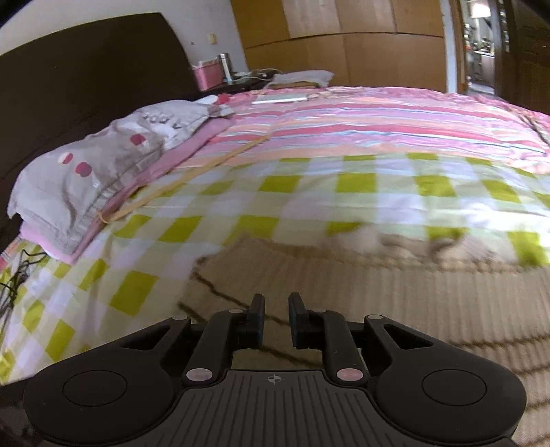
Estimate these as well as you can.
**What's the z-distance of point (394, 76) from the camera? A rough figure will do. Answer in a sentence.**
The distance between the camera and point (394, 76) comes out to 62in.

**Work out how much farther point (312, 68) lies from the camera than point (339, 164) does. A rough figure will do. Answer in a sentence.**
The depth of point (312, 68) minus the depth of point (339, 164) comes out to 54in.

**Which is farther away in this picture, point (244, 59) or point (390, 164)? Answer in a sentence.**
Depth comparison of point (244, 59) and point (390, 164): the farther is point (244, 59).

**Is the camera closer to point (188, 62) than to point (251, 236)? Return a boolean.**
False

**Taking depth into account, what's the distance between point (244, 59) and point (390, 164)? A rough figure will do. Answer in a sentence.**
The 3D distance between point (244, 59) and point (390, 164) comes to 84in.

